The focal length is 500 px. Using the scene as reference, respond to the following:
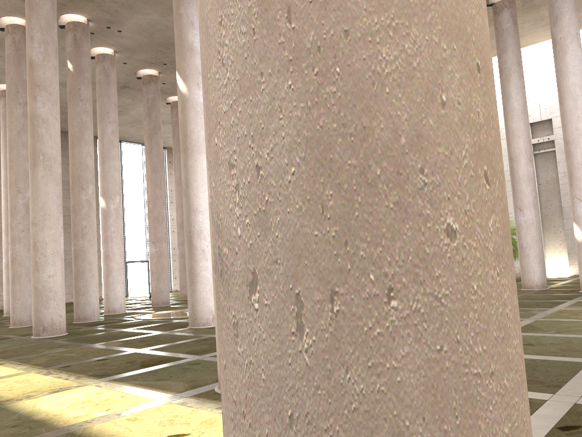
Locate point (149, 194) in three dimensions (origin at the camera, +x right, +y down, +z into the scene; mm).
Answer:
(-6204, -1061, 22139)

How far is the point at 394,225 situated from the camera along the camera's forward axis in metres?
1.02

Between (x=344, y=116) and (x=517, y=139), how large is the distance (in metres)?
18.4

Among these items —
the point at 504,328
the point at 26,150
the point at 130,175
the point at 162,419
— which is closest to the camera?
the point at 504,328

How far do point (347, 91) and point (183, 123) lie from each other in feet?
42.1

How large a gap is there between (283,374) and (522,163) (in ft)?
60.3

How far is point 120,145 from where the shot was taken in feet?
112

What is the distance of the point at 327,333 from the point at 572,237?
25335 mm

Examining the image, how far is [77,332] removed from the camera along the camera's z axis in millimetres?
13807

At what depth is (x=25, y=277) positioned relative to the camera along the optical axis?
54.6 ft

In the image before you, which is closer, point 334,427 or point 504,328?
point 334,427

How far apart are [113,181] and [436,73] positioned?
65.8ft

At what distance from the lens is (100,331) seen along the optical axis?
13560mm

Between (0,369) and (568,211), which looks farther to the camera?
(568,211)

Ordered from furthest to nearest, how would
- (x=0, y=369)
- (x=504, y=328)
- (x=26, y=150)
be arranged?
(x=26, y=150) → (x=0, y=369) → (x=504, y=328)

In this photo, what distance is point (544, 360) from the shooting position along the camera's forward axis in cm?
652

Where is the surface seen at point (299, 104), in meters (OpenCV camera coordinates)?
(0.02, -0.24, 1.07)

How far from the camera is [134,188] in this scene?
3451 centimetres

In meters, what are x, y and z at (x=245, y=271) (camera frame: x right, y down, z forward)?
(-0.10, 0.12, 1.14)

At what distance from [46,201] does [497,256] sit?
14051 mm

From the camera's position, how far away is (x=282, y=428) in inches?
41.6

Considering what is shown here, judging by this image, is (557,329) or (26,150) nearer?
(557,329)

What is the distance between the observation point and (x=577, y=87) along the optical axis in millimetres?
15317
